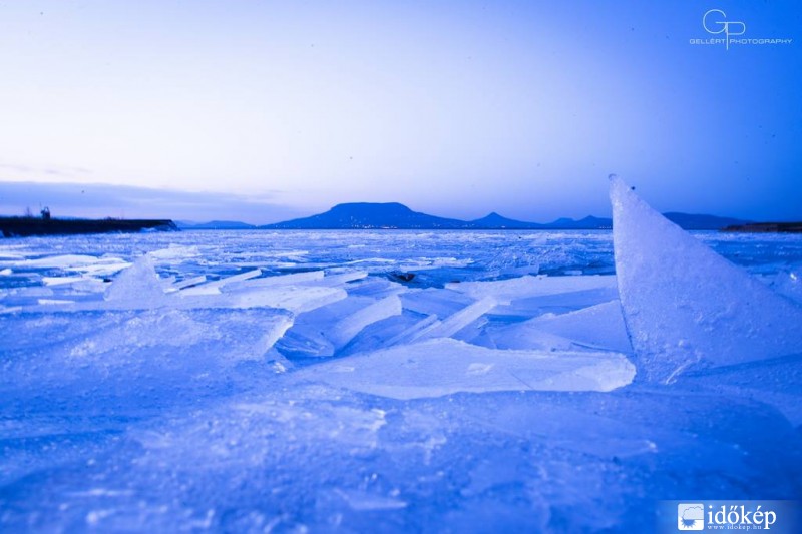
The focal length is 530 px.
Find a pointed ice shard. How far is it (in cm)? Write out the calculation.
Pixel: (137, 286)
Opposite edges: (105, 294), (158, 280)
Apparent span = √((158 − 105)² + (294 − 280)²) = 55 px
Physical span ≈ 20.5 cm
Distance from the camera = focal length × physical span / apparent span = 530 × 20.5 / 55 = 197.5 cm
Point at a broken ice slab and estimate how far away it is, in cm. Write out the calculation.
Pixel: (471, 371)
Opposite edges: (297, 374), (634, 371)
Apparent span = √((634 − 297)² + (374 − 371)²) = 337 px
Physical span ≈ 65.5 cm
Distance from the camera = focal length × physical span / apparent span = 530 × 65.5 / 337 = 103.0 cm
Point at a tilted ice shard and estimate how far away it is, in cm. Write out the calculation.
Pixel: (364, 320)
Opposite edges: (330, 338), (399, 299)
Apparent span = √((399 − 330)² + (338 − 299)²) = 79 px
Physical span ≈ 25.5 cm
Distance from the camera = focal length × physical span / apparent span = 530 × 25.5 / 79 = 171.1 cm
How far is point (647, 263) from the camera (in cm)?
102.9
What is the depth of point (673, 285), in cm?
101.9
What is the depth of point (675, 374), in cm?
97.1
